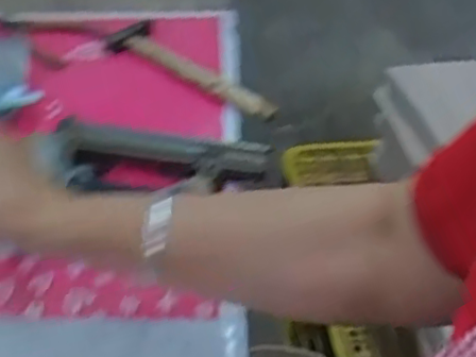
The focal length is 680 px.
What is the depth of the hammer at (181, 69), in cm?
78.1
